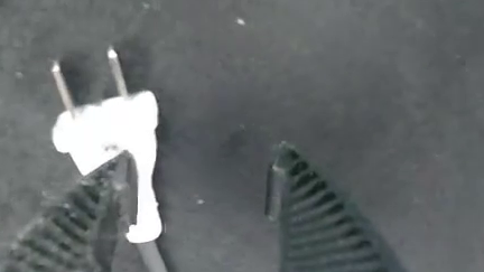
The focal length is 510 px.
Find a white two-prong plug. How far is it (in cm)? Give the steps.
Position in the image: (91, 132)
Opposite edges: (56, 148), (156, 144)
Apparent size = √((156 − 56)² + (148 − 144)²) = 100 px
Physical size ≈ 2.4 cm
Distance = focal length × physical size ÷ apparent size = 510 × 2.4 ÷ 100 = 12.2 cm
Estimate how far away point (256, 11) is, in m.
0.114
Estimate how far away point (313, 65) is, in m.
0.119
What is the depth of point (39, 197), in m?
0.129
